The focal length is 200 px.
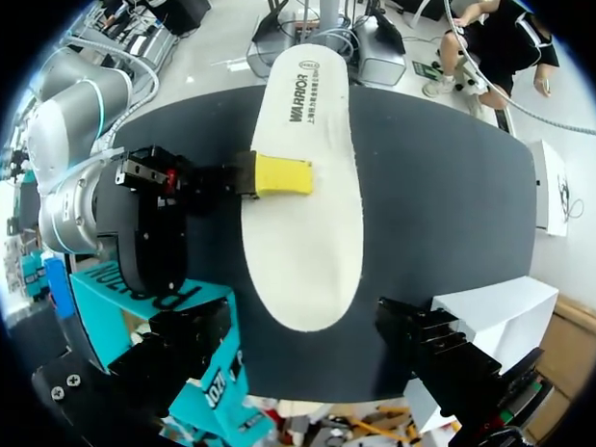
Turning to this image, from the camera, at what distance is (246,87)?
0.314 m

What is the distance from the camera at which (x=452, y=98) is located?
0.927 metres

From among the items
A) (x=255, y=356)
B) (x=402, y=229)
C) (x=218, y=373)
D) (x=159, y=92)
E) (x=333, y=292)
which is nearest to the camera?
(x=333, y=292)

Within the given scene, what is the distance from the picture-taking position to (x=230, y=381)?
268 mm

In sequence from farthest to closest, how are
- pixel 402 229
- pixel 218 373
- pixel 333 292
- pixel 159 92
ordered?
pixel 159 92
pixel 402 229
pixel 218 373
pixel 333 292

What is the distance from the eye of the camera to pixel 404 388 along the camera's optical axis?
321 millimetres

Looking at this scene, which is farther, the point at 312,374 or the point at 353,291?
the point at 312,374

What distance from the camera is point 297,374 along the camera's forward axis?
1.118 ft

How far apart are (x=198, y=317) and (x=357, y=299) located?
0.985 feet

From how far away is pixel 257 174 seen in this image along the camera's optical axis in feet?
0.380

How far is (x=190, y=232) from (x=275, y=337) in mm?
253

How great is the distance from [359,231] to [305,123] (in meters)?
0.087

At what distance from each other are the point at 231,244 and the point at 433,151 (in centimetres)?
39.5

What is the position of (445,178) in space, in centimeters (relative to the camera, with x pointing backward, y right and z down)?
(-29.1, 26.5, -8.4)

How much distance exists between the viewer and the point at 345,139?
0.136 metres

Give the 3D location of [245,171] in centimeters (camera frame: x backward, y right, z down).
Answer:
(-11.6, -3.1, -3.1)

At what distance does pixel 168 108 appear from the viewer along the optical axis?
331mm

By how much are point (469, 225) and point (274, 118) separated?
1.275 feet

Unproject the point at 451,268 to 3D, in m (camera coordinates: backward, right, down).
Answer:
(-0.299, 0.290, 0.082)

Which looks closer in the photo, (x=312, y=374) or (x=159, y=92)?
(x=312, y=374)

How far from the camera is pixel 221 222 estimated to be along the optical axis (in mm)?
333

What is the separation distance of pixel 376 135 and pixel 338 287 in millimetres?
273

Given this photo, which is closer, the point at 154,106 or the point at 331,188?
the point at 331,188
